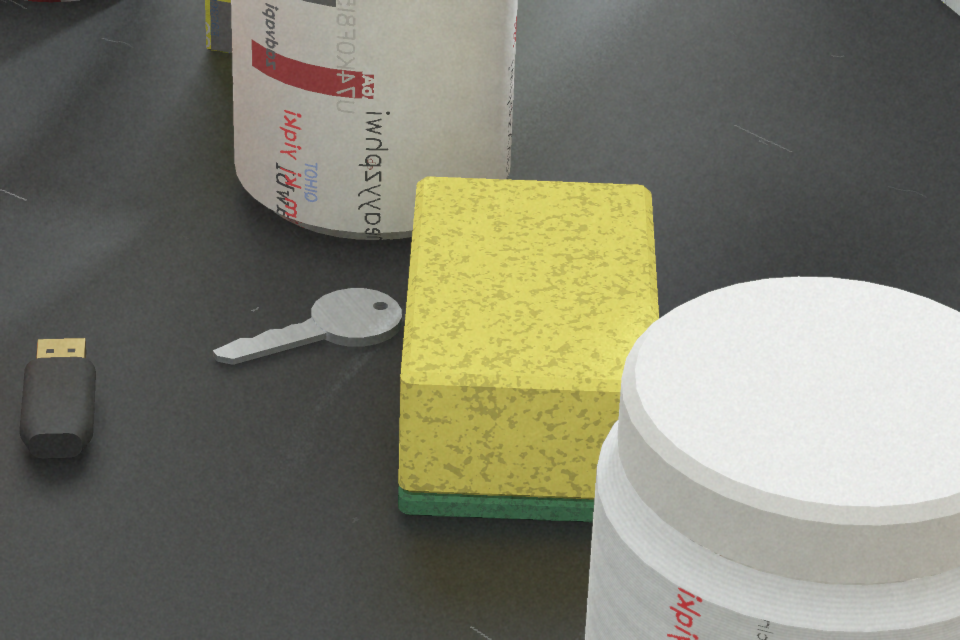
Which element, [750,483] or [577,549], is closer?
[750,483]

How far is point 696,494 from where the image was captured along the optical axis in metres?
0.406

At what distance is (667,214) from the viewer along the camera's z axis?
751mm

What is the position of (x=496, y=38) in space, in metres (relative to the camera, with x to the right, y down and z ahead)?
(0.004, -0.075, 0.714)

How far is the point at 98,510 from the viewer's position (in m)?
0.629

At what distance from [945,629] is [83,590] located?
253 millimetres

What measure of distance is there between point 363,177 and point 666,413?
12.21 inches

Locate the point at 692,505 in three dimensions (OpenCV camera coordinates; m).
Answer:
(0.032, 0.028, 0.408)

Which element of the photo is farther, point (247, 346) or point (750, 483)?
point (247, 346)

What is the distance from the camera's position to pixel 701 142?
2.577 feet

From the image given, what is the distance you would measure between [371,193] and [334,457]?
0.317 feet

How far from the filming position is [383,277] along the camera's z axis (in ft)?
2.357

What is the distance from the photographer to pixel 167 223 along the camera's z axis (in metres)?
0.738

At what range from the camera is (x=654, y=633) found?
42.2cm

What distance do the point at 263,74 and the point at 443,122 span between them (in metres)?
0.050

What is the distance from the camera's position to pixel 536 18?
849 millimetres

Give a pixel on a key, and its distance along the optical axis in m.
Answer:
(327,322), 0.694 m

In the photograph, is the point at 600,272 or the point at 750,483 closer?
the point at 750,483
